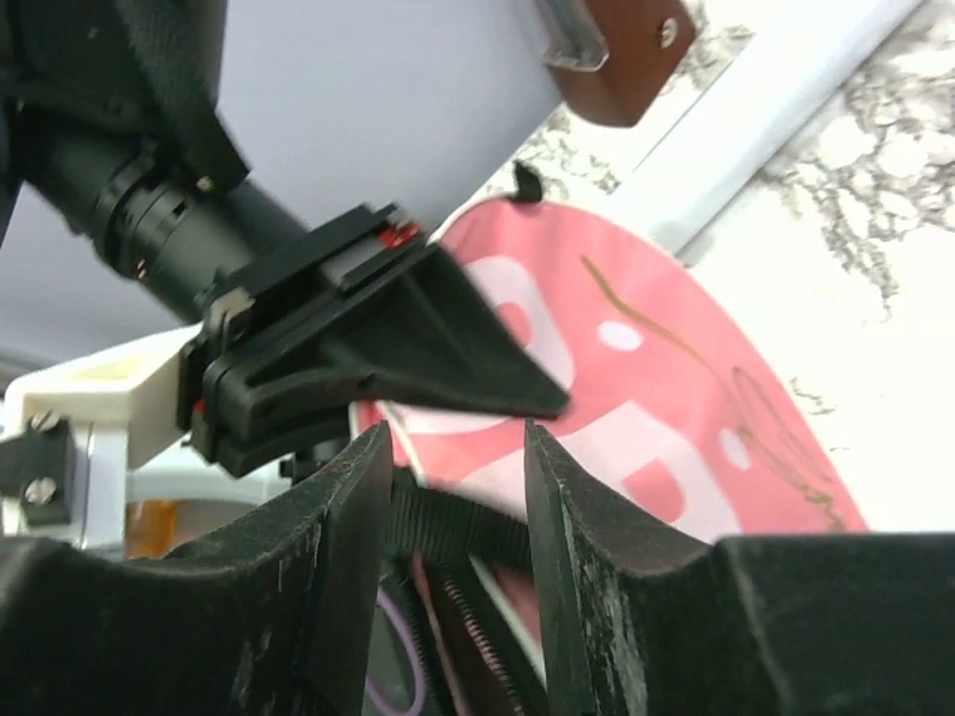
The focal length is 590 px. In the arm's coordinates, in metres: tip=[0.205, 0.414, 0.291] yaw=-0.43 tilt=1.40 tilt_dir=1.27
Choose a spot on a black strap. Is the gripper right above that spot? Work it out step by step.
Black strap: at (157, 26)
Spot straight below the gripper: (750, 565)
Gap right in the picture ≈ -0.035 m
Gap up in the picture ≈ 0.097 m
Picture right, in the arm's axes = (cos(yaw), sin(yaw)) = (cos(-0.43), sin(-0.43)) = (0.909, -0.417)
Picture up, in the arm's axes = (-sin(yaw), cos(yaw)) = (0.417, 0.909)
Move = gap right × picture right + gap up × picture up = -0.035 × (0.909, -0.417) + 0.097 × (0.417, 0.909) = (0.009, 0.103) m
Goal = tip + move = (0.205, 0.414) + (0.009, 0.103) = (0.214, 0.517) m
Length of the move = √(0.009² + 0.103²) = 0.103 m
Lined up (within 0.02 m)? 0.103 ≥ 0.02, so no
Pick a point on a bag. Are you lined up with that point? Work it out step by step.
Bag: at (681, 418)
Spot straight below the gripper: (750, 565)
Gap right in the picture ≈ 0.021 m, ignoring height (the point only appears left of the landing spot because of the viewpoint)
Gap up in the picture ≈ 0.037 m
Picture right, in the arm's axes = (cos(yaw), sin(yaw)) = (cos(-0.43), sin(-0.43)) = (0.909, -0.417)
Picture up, in the arm's axes = (-sin(yaw), cos(yaw)) = (0.417, 0.909)
Move = gap right × picture right + gap up × picture up = 0.021 × (0.909, -0.417) + 0.037 × (0.417, 0.909) = (0.035, 0.025) m
Goal = tip + move = (0.205, 0.414) + (0.035, 0.025) = (0.240, 0.439) m
Length of the move = √(0.035² + 0.025²) = 0.043 m
Lined up (within 0.02 m)? 0.043 ≥ 0.02, so no
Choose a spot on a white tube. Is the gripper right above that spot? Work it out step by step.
White tube: at (811, 45)
Spot straight below the gripper: (750, 565)
Gap right in the picture ≈ 0.118 m
Gap up in the picture ≈ 0.303 m
Picture right, in the arm's axes = (cos(yaw), sin(yaw)) = (cos(-0.43), sin(-0.43)) = (0.909, -0.417)
Picture up, in the arm's axes = (-sin(yaw), cos(yaw)) = (0.417, 0.909)
Move = gap right × picture right + gap up × picture up = 0.118 × (0.909, -0.417) + 0.303 × (0.417, 0.909) = (0.234, 0.226) m
Goal = tip + move = (0.205, 0.414) + (0.234, 0.226) = (0.439, 0.640) m
Length of the move = √(0.234² + 0.226²) = 0.325 m
Lined up (within 0.02 m)? 0.325 ≥ 0.02, so no
